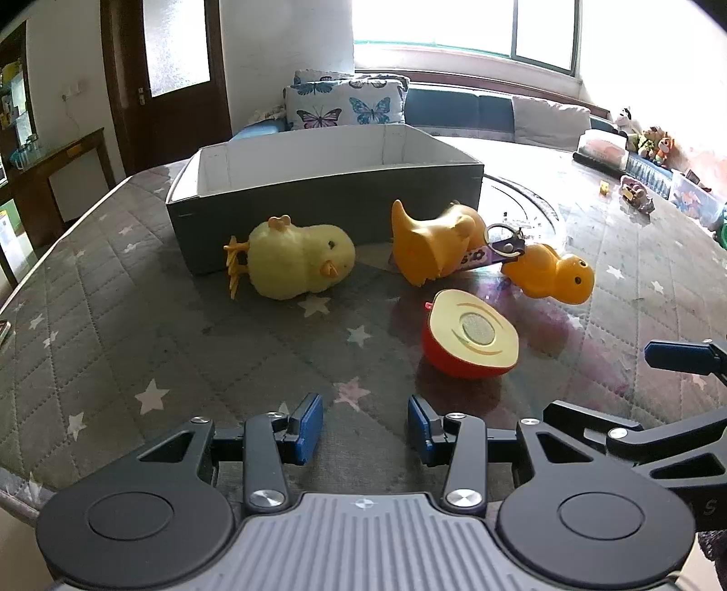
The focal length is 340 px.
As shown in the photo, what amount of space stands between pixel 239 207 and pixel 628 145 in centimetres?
265.6

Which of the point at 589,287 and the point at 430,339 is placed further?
the point at 589,287

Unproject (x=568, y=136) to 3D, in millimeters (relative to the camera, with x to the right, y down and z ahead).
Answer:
(1269, -1155, 1610)

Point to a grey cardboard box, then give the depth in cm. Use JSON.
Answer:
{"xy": [318, 214], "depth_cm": 25.9}

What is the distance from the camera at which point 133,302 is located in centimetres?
24.4

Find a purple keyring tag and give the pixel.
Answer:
[495, 252]

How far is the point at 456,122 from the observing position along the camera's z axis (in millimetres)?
1704

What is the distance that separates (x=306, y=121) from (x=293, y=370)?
1639 millimetres

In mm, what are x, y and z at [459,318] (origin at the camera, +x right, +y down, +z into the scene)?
(50, -1, 179)

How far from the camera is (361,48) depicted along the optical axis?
190.0cm

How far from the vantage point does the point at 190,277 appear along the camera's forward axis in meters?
0.265

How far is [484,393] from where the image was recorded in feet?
0.590

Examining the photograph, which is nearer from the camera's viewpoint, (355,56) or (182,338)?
(182,338)

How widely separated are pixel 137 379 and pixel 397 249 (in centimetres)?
19.8

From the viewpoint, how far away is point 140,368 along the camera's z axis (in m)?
0.192

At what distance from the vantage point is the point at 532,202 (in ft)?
1.293

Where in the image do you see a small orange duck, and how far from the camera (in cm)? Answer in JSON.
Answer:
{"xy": [552, 277], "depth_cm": 20.7}

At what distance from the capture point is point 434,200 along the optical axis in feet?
0.934

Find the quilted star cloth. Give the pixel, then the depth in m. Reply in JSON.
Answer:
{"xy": [136, 346], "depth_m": 0.207}

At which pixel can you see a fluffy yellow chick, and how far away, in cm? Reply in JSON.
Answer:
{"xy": [300, 262], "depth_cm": 21.2}

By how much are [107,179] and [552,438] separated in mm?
2717

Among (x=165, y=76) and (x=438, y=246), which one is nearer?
(x=438, y=246)
